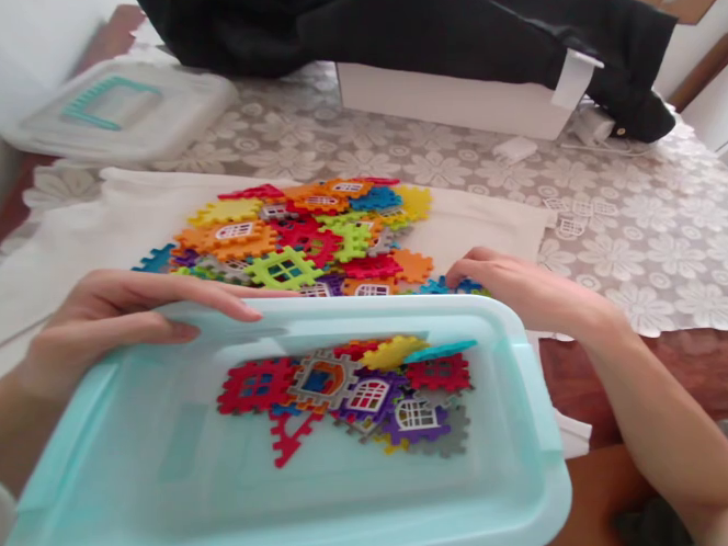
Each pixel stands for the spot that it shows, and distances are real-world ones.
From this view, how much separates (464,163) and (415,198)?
0.142 m

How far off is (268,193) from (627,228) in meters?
0.457

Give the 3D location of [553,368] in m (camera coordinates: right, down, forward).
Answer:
(0.191, 0.130, 0.313)

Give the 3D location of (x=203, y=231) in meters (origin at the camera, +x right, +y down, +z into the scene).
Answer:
(-0.143, -0.050, 0.383)

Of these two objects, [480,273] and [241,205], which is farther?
[241,205]

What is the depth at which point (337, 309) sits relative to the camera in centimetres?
25.9

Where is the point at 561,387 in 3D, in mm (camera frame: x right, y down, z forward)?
(194, 152, 302)

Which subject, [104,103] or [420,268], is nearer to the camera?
[420,268]

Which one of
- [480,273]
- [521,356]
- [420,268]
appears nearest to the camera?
[521,356]

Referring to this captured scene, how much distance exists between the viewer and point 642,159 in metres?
0.498

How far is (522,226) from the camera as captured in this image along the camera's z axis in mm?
407

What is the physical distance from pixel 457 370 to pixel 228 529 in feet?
0.622

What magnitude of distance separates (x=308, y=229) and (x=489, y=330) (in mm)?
225

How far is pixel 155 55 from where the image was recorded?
2.046 feet

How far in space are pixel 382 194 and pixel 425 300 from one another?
0.721 feet

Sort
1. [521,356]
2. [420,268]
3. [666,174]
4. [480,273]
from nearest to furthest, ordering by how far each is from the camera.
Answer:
[521,356]
[480,273]
[420,268]
[666,174]

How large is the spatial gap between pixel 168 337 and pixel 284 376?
108 millimetres

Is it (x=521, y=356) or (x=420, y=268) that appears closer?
(x=521, y=356)

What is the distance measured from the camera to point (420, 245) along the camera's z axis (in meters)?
0.402

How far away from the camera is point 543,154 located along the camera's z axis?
19.63 inches

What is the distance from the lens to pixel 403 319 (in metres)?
0.264

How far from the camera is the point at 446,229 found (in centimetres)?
41.4

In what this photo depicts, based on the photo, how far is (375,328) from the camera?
0.272m
